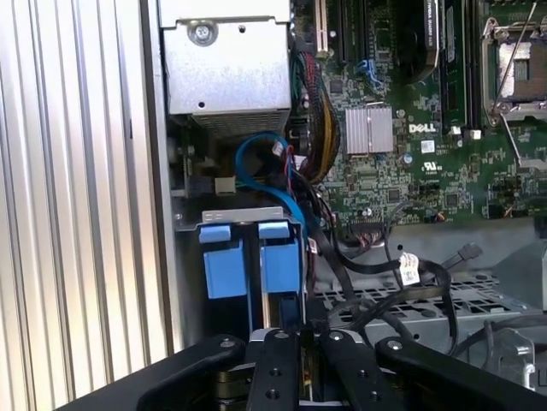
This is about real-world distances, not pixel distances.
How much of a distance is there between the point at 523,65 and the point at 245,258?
0.33 m

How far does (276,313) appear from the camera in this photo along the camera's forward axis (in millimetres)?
194

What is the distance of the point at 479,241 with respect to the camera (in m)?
0.34

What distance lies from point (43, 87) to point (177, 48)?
236 mm

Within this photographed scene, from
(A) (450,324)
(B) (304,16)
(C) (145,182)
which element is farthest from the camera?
(C) (145,182)

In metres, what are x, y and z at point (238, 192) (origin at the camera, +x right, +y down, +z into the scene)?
(-0.026, -0.013, 0.244)

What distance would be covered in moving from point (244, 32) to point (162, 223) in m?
0.10

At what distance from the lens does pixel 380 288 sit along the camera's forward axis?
0.33m

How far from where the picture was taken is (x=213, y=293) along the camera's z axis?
0.606 ft

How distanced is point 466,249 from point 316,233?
0.19 meters

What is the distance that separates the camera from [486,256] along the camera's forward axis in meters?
0.34

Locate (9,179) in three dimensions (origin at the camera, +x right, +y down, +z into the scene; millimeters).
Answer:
(-259, -30, 327)

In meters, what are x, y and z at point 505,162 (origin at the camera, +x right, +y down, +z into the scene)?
(0.227, -0.046, 0.328)

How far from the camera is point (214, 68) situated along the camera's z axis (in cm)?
17.0

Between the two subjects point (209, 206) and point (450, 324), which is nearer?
point (209, 206)

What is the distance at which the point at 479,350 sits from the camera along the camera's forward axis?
0.785 ft

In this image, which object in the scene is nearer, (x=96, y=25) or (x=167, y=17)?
(x=167, y=17)

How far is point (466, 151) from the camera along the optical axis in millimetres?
325

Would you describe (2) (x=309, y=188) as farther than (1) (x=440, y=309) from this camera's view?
No

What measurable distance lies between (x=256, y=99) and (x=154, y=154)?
0.191 feet

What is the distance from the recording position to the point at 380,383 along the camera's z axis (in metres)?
0.09

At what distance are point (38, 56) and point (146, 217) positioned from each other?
184mm

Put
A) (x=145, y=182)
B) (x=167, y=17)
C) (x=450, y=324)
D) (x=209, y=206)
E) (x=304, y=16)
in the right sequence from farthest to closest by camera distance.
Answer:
(x=145, y=182) > (x=304, y=16) > (x=450, y=324) > (x=209, y=206) > (x=167, y=17)
